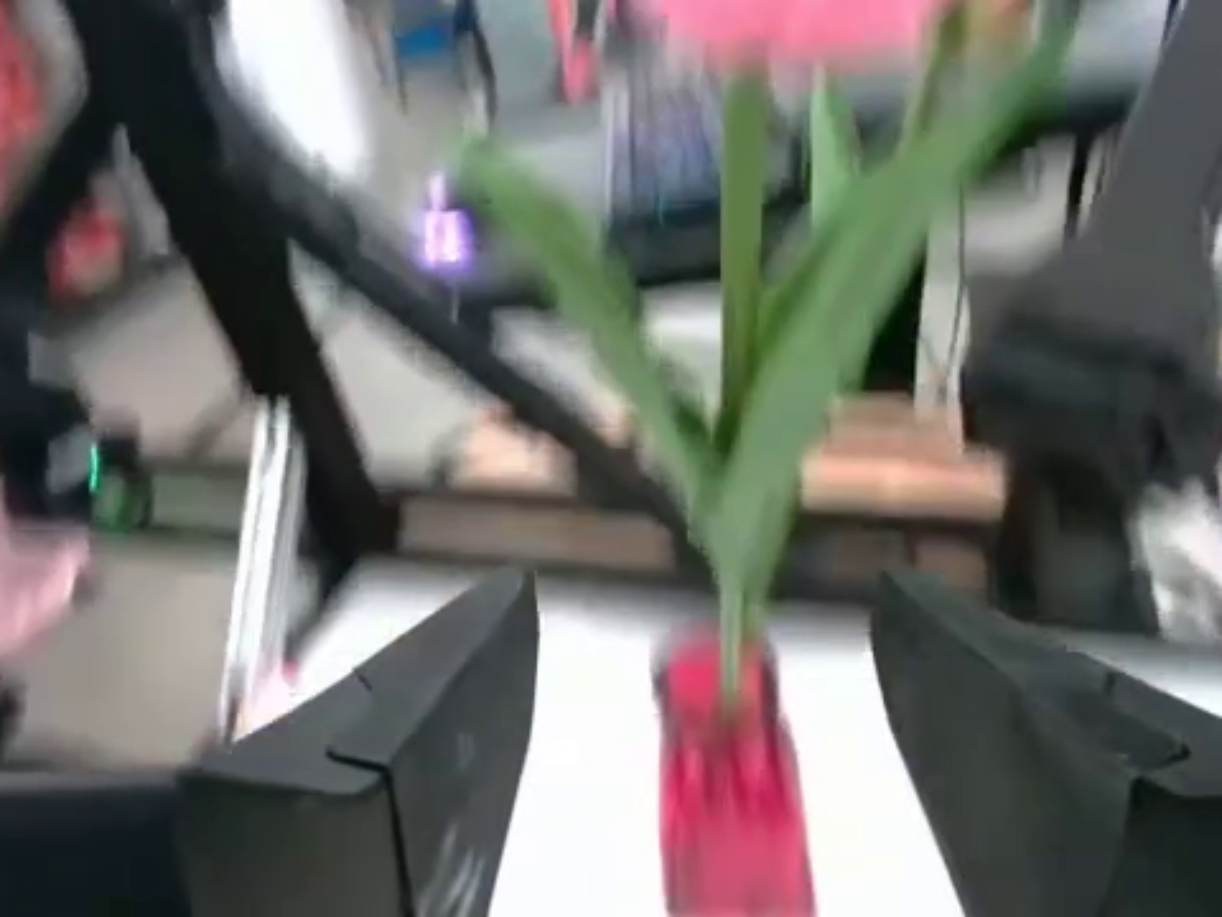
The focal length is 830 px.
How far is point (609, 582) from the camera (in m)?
0.421
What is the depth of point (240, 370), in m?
0.390
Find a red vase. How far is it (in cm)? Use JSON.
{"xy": [714, 747], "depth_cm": 24.8}
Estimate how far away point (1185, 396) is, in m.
0.286
